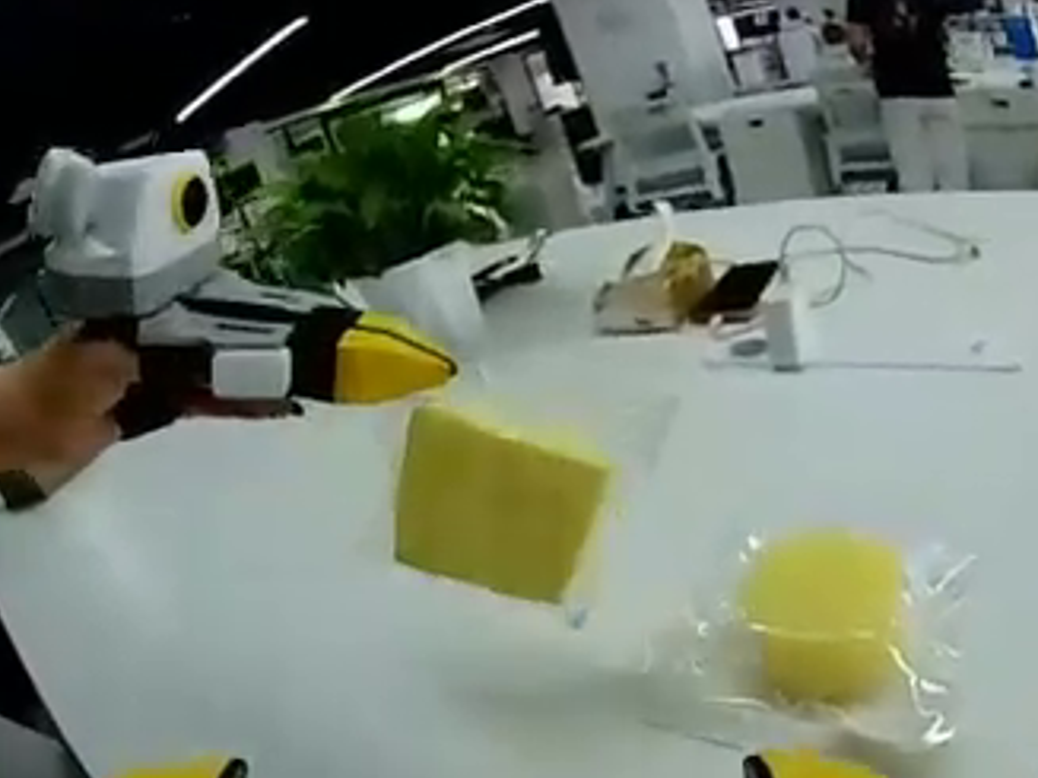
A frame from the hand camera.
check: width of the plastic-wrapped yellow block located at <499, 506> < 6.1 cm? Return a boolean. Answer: false
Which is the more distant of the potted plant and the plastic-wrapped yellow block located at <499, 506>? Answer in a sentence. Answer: Comparing the potted plant with the plastic-wrapped yellow block located at <499, 506>, the object at greater depth is the potted plant.
